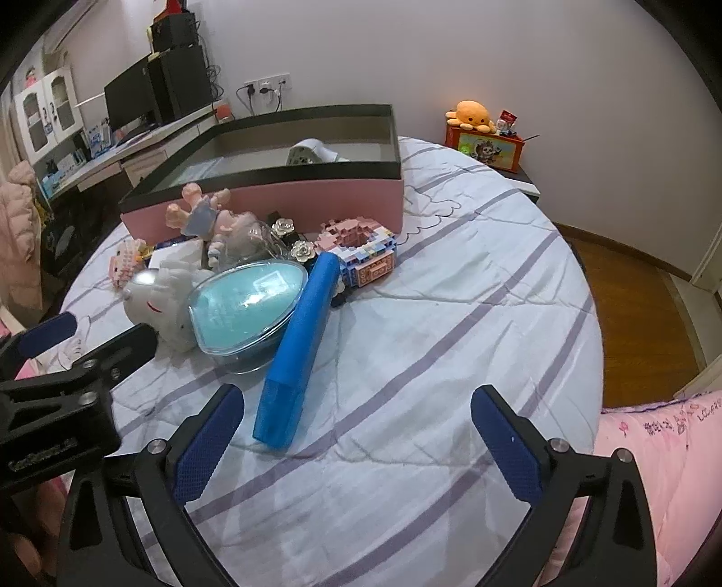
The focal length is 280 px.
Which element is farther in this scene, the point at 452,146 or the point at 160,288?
the point at 452,146

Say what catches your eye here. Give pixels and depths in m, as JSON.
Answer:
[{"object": "nearly bare pink box", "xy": [280, 203], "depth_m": 0.195}]

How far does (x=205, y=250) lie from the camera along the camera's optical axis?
197 millimetres

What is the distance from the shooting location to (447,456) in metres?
0.109

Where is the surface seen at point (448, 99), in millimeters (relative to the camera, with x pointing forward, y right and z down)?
(940, 423, -954)

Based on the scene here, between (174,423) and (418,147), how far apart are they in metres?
0.388

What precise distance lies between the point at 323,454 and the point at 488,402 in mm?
75

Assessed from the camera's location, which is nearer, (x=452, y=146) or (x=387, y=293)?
(x=387, y=293)

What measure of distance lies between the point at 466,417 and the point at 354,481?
0.198 feet

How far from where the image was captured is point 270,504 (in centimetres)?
9.9

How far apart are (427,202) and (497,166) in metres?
1.046

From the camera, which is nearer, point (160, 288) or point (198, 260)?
point (160, 288)

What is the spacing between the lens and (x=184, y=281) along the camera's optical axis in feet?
0.442

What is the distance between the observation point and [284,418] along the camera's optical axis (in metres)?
0.116

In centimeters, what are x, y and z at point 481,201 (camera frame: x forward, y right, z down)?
(23.7, 12.3, -10.6)

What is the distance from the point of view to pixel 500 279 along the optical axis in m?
0.174

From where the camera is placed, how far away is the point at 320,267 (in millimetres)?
144

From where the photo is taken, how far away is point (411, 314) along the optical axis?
0.160 m
